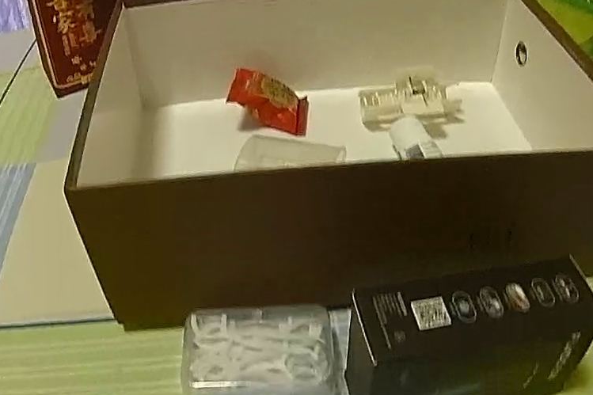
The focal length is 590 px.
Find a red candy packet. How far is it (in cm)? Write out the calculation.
Location: (256, 93)
Edges: (232, 84), (306, 119)
Apparent span = √((306 - 232)² + (119 - 84)²) = 82 px
Real span ≈ 7.0 cm
Distance = focal length · real span / apparent span = 590 · 7.0 / 82 = 50.4 cm
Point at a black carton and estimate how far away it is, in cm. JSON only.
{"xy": [441, 346], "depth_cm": 26.6}
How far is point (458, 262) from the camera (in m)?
0.35
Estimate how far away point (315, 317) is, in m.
0.34
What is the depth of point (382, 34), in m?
0.49
